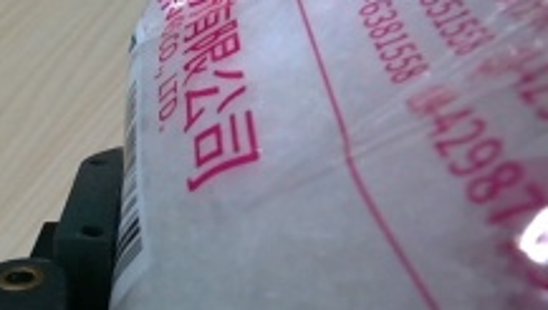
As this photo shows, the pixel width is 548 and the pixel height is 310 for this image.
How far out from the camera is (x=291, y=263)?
0.066 metres

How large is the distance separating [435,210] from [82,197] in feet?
0.197

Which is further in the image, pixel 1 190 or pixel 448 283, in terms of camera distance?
pixel 1 190

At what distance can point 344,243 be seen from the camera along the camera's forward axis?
6.6 cm

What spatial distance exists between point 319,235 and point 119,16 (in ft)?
0.766

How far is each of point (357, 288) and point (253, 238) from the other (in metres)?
0.014

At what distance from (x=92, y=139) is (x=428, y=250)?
190 mm

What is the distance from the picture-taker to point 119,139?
22.4 centimetres

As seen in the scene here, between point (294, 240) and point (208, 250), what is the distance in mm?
12

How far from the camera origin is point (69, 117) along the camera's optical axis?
237 millimetres

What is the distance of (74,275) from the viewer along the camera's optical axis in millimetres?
80

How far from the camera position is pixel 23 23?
28.4 centimetres

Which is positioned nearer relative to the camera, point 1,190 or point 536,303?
point 536,303

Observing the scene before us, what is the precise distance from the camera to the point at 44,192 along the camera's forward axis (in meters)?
0.215

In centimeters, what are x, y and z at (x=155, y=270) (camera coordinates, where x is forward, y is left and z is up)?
(7.3, 1.6, -1.6)

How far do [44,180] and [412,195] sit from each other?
189mm

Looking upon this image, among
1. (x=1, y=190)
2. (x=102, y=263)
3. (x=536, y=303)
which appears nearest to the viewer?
(x=536, y=303)

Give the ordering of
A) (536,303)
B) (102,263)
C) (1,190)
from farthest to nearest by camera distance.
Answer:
(1,190) > (102,263) > (536,303)

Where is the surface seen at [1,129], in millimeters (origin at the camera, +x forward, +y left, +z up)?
(241, 127, 12)

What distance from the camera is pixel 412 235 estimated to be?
0.064 meters

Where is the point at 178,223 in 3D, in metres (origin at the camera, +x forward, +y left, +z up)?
(0.075, 0.013, -0.010)

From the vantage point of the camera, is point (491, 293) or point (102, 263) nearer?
point (491, 293)

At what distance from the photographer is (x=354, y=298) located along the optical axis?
0.062m
